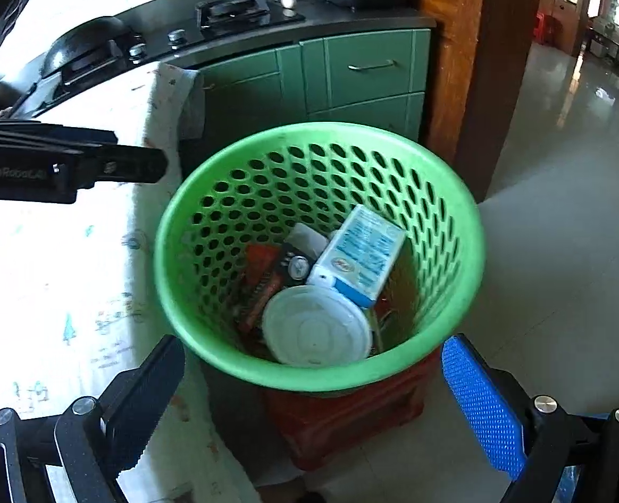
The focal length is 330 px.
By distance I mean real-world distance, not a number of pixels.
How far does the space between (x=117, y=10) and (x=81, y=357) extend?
1.205 metres

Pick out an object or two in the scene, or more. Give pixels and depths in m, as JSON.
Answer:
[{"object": "green basket", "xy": [185, 316], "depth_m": 0.211}, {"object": "carton", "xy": [358, 259], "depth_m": 0.319}, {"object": "patterned cloth", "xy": [63, 288], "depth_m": 0.213}]

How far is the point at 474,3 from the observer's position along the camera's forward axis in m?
0.583

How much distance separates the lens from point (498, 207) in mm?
1276

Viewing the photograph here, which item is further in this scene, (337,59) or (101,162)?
(337,59)

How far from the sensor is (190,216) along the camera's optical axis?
11.50 inches

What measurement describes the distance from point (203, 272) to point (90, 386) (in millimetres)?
163

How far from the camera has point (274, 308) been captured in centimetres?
28.1

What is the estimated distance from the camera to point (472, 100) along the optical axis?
81.5cm

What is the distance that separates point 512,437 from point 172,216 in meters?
0.282

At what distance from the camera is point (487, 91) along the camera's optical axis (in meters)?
0.803

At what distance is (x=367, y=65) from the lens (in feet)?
2.513

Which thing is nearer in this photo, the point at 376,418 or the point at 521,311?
the point at 376,418

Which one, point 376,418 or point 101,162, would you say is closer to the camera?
point 101,162

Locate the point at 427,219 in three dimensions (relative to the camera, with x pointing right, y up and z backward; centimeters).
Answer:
(11.9, 3.2, -31.4)

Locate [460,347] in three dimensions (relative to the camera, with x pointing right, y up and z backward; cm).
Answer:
(5.0, -3.2, -9.8)

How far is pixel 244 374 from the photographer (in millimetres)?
184

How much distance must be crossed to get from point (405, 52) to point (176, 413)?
3.114ft
